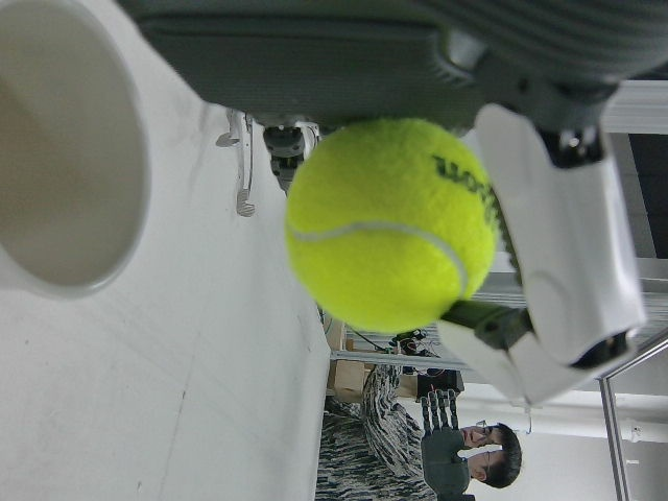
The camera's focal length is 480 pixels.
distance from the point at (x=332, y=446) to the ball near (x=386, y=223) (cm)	169
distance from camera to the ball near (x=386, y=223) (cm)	11
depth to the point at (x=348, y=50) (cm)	8
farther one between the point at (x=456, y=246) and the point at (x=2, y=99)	point at (x=2, y=99)
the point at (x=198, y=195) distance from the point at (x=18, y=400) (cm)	26
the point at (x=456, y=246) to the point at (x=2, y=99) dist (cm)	18
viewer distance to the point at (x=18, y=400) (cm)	25
